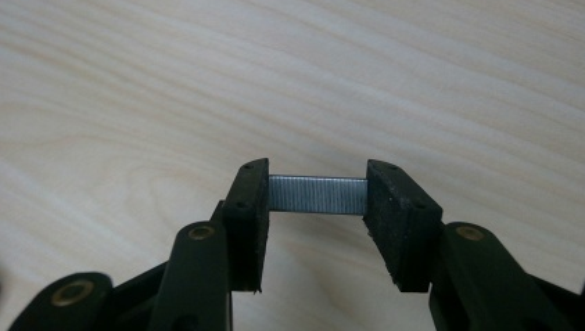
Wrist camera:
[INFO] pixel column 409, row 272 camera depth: 0.08m
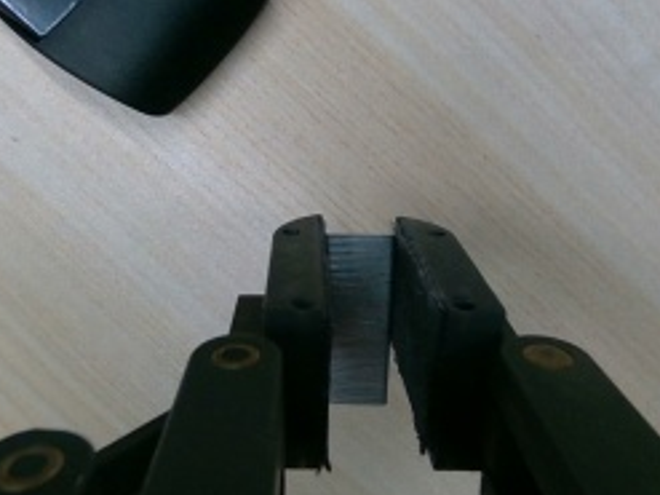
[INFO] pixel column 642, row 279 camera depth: 0.13m
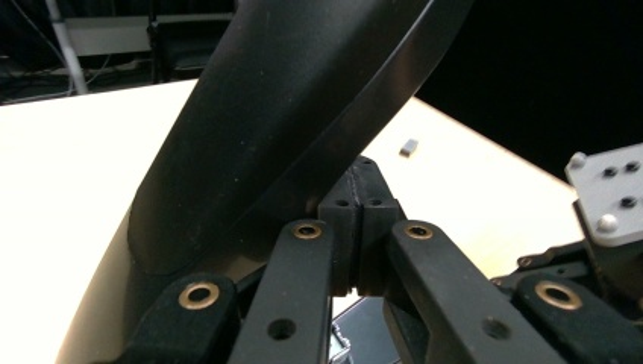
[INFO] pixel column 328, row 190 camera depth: 0.09m
